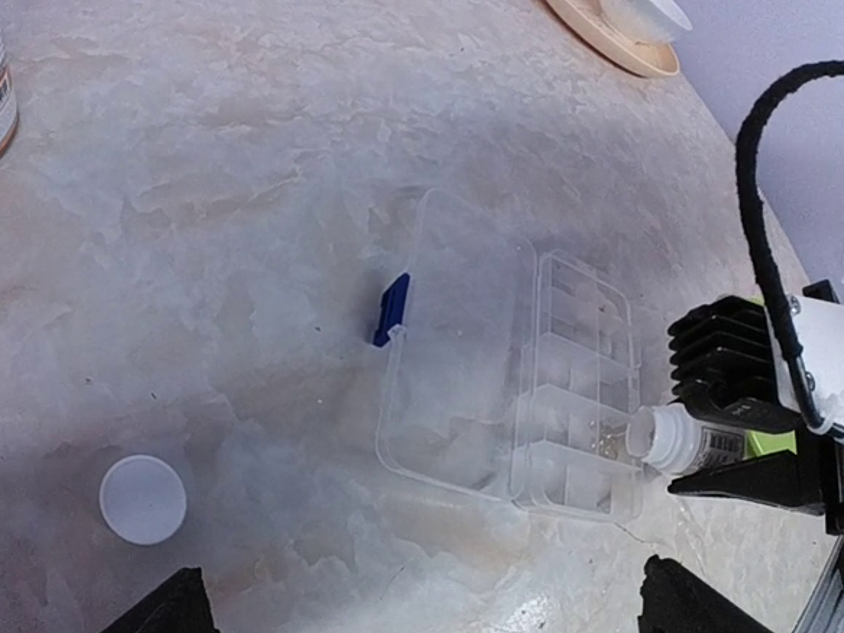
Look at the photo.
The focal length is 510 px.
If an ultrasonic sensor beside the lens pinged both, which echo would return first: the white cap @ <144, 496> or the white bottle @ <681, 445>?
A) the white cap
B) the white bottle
A
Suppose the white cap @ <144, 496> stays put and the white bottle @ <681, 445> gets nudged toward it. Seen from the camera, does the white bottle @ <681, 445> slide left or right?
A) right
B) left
B
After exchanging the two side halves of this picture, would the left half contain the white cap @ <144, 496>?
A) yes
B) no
B
